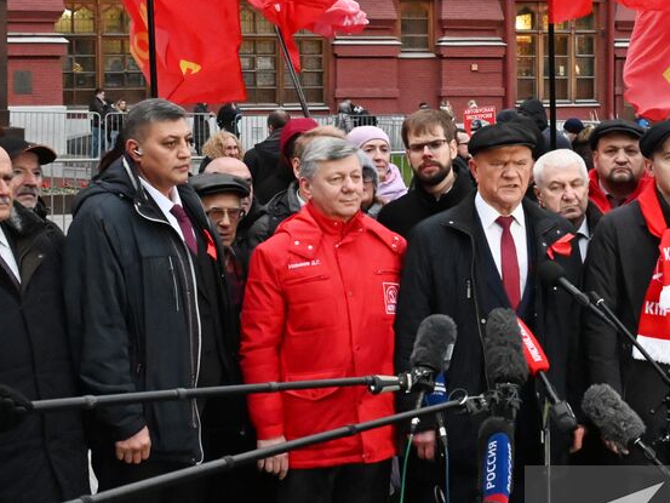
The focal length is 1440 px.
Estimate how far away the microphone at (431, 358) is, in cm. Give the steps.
Edge pixels: (443, 315), (419, 392)
Actual span across the view ≈ 23.9 cm
Span in the image = √((443 - 419)² + (392 - 315)²) = 81 px
Depth = focal length × actual span / span in the image = 1440 × 23.9 / 81 = 424.9 cm
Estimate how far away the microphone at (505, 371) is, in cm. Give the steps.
Edge pixels: (504, 308), (513, 420)
Actual span across the view ≈ 33.0 cm
Span in the image = √((513 - 504)² + (420 - 308)²) = 112 px
Depth = focal length × actual span / span in the image = 1440 × 33.0 / 112 = 424.3 cm
